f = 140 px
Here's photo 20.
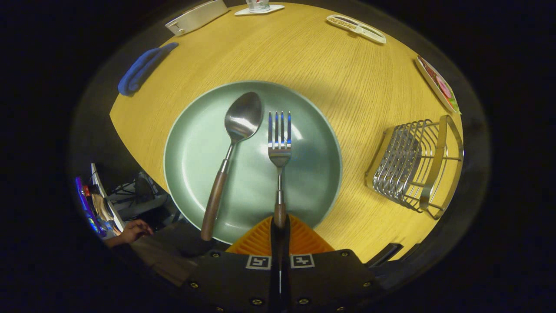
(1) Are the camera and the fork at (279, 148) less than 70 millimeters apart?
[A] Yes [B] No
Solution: [B] No
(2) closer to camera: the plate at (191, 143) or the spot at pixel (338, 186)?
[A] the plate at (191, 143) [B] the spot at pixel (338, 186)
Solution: [B] the spot at pixel (338, 186)
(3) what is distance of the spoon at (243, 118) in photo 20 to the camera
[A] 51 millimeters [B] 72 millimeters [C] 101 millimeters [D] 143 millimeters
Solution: [D] 143 millimeters
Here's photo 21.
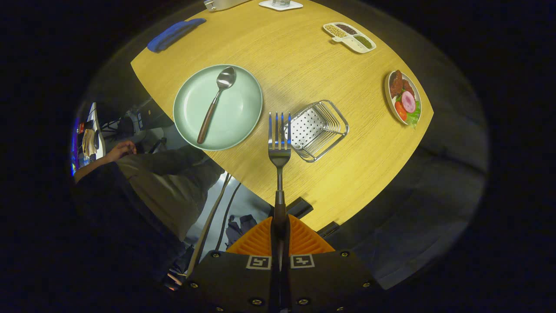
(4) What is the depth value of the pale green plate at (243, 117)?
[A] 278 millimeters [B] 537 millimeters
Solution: [A] 278 millimeters
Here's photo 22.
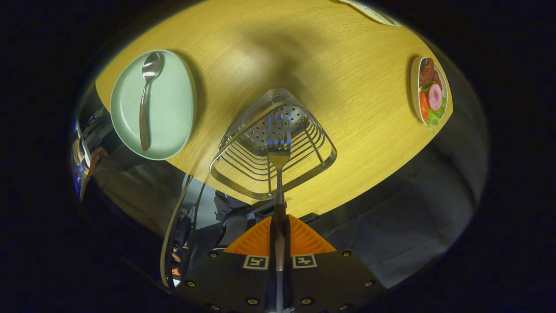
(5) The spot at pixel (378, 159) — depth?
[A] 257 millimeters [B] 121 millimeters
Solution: [A] 257 millimeters
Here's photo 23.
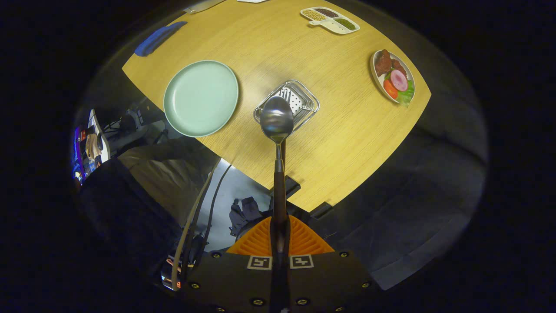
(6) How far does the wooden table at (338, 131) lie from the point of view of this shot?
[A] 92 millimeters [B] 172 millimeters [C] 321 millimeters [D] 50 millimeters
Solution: [C] 321 millimeters
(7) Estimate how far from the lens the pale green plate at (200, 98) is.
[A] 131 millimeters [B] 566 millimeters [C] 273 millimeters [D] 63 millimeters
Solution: [C] 273 millimeters
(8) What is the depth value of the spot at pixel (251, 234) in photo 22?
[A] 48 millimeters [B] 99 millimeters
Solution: [B] 99 millimeters
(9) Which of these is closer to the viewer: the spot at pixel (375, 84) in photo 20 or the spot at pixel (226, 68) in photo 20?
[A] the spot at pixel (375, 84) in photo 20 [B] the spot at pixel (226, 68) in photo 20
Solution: [A] the spot at pixel (375, 84) in photo 20
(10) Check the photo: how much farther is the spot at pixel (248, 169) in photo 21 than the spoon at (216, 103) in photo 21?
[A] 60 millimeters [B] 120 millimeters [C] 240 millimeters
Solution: [A] 60 millimeters
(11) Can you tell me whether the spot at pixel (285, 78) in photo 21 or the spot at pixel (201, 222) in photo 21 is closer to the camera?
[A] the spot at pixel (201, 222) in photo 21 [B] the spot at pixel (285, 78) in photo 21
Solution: [B] the spot at pixel (285, 78) in photo 21
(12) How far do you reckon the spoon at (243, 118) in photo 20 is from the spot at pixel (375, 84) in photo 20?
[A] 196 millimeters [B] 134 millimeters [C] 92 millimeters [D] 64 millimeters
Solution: [A] 196 millimeters
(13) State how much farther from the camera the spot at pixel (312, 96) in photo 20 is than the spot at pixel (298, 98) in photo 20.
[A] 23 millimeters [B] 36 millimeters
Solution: [A] 23 millimeters
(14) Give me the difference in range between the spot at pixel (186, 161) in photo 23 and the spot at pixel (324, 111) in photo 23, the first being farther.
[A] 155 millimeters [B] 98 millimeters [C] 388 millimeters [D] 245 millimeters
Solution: [A] 155 millimeters
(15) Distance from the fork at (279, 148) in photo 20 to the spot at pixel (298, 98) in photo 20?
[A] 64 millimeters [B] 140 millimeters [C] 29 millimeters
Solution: [A] 64 millimeters
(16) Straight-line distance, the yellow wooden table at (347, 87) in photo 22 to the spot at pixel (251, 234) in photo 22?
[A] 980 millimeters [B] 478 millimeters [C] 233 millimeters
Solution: [C] 233 millimeters
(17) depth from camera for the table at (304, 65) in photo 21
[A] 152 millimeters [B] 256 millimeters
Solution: [B] 256 millimeters
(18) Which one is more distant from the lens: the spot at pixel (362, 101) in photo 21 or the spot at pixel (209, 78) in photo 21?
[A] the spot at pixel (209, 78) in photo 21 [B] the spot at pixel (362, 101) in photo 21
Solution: [B] the spot at pixel (362, 101) in photo 21
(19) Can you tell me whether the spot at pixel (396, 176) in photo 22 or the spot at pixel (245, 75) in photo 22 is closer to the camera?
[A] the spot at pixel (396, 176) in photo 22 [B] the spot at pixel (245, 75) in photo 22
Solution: [B] the spot at pixel (245, 75) in photo 22
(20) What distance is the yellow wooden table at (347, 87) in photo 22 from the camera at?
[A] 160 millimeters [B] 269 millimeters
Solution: [A] 160 millimeters
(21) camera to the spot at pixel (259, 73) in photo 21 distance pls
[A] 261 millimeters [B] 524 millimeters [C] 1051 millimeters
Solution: [A] 261 millimeters
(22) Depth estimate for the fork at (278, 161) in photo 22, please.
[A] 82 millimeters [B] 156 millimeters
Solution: [B] 156 millimeters
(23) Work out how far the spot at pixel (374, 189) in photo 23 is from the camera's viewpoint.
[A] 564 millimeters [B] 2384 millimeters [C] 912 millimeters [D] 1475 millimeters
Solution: [A] 564 millimeters
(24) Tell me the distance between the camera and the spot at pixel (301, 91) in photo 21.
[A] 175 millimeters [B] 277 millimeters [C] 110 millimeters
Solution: [B] 277 millimeters
